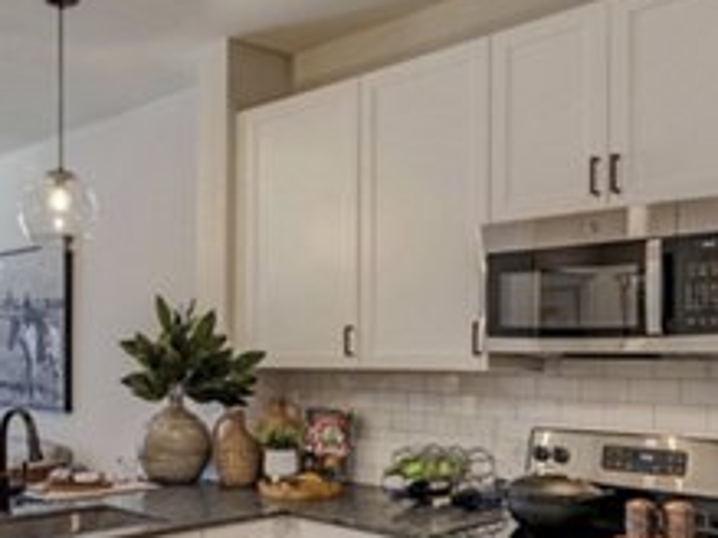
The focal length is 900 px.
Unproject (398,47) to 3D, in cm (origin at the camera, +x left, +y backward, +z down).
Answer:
(-13, -369, -84)

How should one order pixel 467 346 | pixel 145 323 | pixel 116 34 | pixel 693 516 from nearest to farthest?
1. pixel 693 516
2. pixel 467 346
3. pixel 116 34
4. pixel 145 323

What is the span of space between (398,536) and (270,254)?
138cm

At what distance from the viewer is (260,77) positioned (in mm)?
3971

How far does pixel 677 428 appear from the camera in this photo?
2825mm

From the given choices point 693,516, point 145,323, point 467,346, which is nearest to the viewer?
point 693,516

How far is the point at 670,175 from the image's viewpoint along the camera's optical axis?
262cm

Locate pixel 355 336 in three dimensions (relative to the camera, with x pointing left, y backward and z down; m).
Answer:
(0.03, -3.34, 0.26)

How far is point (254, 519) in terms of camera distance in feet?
9.60

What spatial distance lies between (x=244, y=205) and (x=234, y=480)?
3.77ft

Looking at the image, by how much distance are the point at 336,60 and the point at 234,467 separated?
69.4 inches

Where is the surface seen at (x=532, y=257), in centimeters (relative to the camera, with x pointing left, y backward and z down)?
(-51, -284, -2)

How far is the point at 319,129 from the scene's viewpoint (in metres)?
3.52

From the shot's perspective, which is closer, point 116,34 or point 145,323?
point 116,34

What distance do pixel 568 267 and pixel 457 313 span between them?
0.44m

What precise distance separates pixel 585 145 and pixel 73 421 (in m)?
3.51

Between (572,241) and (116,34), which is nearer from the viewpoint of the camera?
(572,241)

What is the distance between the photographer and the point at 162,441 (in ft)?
11.5

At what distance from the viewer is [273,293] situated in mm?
3619

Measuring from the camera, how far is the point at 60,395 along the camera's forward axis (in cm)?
515

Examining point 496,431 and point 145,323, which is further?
point 145,323

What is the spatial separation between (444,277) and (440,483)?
725mm

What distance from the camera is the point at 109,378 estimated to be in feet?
15.9
